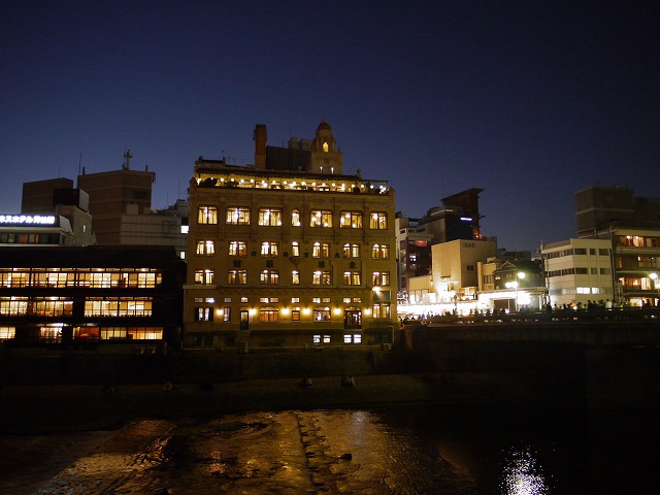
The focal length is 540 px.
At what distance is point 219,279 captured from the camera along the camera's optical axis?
76.8 metres

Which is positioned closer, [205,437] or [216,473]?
[216,473]

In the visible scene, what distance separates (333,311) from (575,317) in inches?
1327

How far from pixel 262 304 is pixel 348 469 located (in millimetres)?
43064

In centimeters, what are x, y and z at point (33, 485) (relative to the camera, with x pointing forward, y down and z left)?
(3338, 1469, 1832)

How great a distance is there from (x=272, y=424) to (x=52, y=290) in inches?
1758

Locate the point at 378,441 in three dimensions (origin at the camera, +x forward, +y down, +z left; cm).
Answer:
(4262, 1534, -387)

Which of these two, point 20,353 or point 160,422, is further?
point 20,353

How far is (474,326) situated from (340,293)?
21.3 metres

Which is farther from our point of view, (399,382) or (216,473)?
(399,382)

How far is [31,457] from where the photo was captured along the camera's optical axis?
39.1 meters

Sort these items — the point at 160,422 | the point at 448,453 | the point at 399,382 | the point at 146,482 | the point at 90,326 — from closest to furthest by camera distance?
the point at 146,482, the point at 448,453, the point at 160,422, the point at 399,382, the point at 90,326

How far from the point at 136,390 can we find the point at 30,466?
1988 cm

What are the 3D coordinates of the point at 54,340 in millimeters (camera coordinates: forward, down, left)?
(75438, 13035, 38530)

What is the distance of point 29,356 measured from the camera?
6450 cm

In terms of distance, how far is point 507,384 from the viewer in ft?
202

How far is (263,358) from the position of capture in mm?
66562

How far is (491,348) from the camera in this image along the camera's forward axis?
69.2 m

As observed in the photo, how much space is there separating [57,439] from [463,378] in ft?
138

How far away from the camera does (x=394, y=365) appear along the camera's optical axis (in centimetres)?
6844

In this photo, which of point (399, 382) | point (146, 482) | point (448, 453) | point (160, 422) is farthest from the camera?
point (399, 382)

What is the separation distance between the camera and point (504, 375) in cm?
6334

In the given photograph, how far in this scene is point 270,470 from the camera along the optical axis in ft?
116
